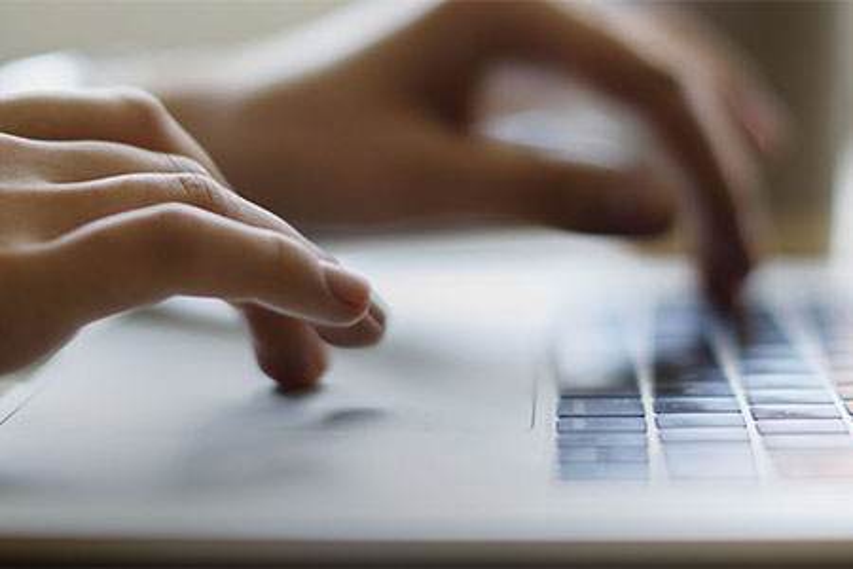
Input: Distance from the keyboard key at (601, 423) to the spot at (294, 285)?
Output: 2.5 inches
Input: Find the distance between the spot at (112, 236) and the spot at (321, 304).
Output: 1.6 inches
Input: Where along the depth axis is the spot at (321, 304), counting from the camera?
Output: 10.5 inches
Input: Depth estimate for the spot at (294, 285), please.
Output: 10.3 inches
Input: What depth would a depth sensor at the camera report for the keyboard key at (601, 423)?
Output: 10.9 inches
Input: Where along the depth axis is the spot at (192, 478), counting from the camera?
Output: 9.8 inches
